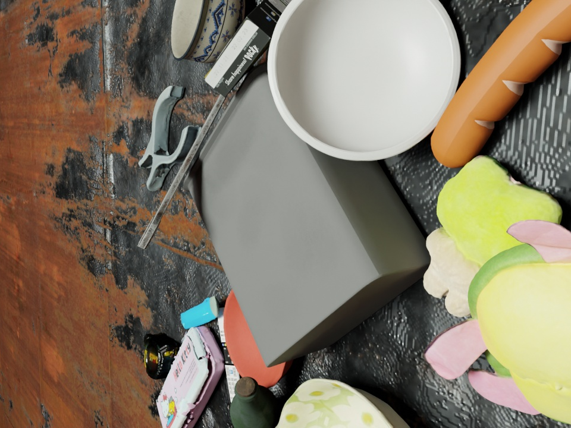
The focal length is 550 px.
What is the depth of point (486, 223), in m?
0.377
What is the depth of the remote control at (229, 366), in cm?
71.1
